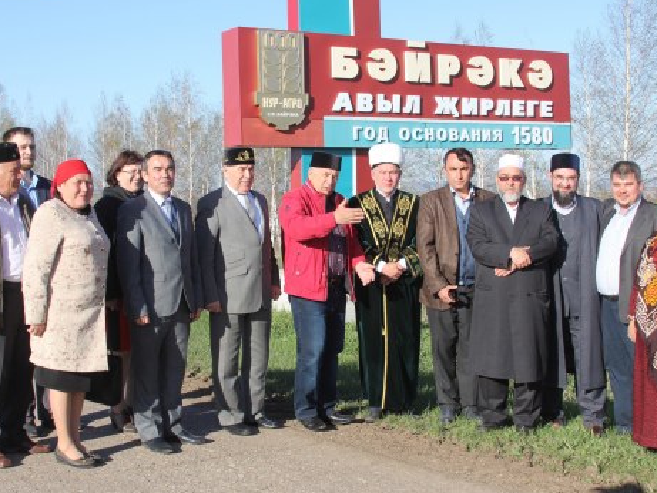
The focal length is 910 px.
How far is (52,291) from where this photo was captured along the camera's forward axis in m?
5.24

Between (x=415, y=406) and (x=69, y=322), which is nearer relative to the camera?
(x=69, y=322)

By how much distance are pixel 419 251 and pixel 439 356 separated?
78 centimetres

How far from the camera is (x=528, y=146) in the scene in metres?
12.9

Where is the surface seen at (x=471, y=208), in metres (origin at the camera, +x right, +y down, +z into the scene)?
(1.00, -0.27, 6.40)

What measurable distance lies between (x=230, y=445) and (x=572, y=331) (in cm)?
247

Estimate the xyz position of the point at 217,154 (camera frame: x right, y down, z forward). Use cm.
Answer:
(-525, -434, 4300)

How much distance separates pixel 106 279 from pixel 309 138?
18.6 feet

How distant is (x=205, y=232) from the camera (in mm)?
6228

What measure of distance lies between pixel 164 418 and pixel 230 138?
5.06 m

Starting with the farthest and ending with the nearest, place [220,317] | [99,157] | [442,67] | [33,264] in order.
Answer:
[99,157] > [442,67] > [220,317] > [33,264]

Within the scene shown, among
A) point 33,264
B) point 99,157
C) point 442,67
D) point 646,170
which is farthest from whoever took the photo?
point 99,157

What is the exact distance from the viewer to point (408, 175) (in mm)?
29877

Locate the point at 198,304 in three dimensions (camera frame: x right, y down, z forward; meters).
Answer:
(-0.87, 0.39, 6.10)

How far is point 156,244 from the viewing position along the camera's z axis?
5.83 meters

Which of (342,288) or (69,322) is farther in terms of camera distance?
(342,288)

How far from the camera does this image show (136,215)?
5842 mm

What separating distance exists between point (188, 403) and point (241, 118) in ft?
13.6

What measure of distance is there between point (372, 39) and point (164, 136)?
98.4 feet

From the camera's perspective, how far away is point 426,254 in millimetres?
6487

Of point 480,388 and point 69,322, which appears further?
point 480,388

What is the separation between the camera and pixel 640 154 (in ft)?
81.8

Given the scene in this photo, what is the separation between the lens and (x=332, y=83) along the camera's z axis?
36.8 feet
